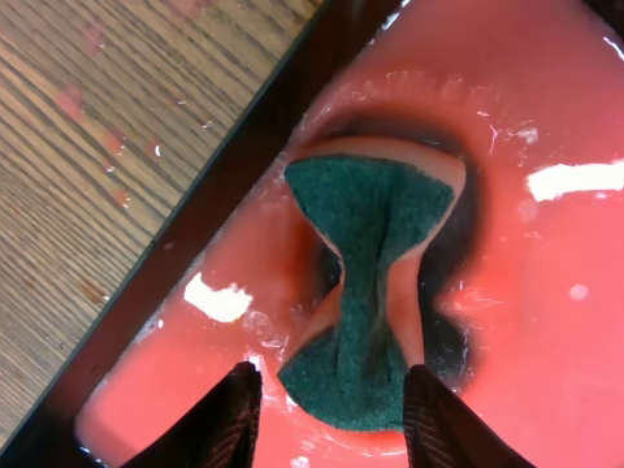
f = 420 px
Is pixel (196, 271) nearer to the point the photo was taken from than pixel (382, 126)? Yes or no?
No.

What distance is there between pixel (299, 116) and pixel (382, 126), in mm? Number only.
26

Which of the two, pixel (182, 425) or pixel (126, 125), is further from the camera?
pixel (126, 125)

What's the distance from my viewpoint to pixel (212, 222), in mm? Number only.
144

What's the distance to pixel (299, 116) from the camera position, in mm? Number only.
130

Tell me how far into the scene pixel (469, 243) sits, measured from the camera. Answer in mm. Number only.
137

